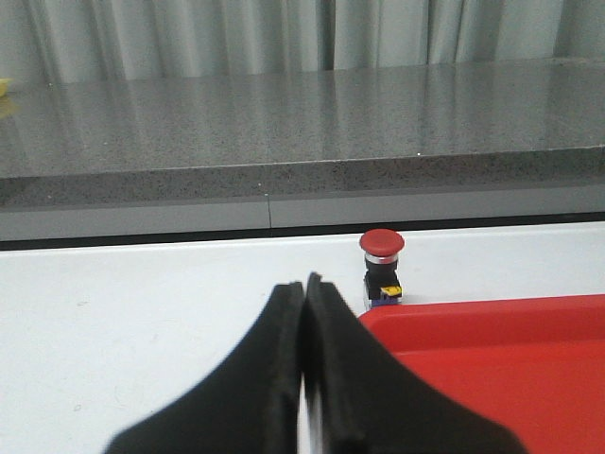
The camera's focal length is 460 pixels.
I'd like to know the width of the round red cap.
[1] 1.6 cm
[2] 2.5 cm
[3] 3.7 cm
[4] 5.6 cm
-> 3
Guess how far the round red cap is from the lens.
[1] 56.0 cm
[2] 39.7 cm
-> 2
